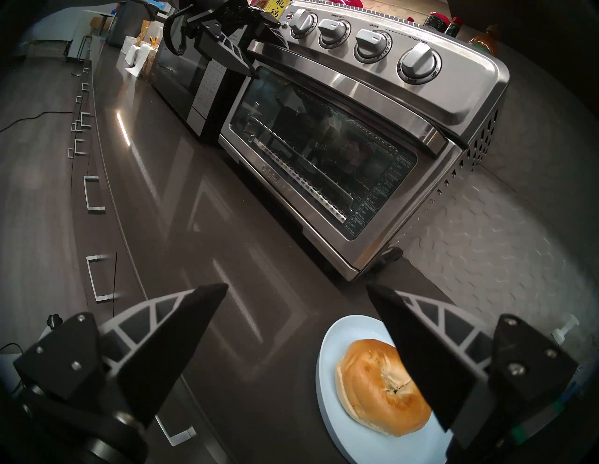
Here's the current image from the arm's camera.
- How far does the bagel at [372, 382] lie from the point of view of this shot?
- ~17.7 centimeters
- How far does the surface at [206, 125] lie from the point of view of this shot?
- ~47.3 centimeters
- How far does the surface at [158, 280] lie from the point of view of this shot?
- ~19.6 centimeters
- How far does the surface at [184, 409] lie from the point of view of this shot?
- ~13.9 centimeters
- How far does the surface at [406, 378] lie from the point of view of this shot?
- ~20.0 centimeters
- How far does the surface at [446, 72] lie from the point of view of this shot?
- ~20.8 centimeters
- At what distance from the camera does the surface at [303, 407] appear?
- ~17.0 centimeters
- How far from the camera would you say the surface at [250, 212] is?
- ~37.4 centimeters
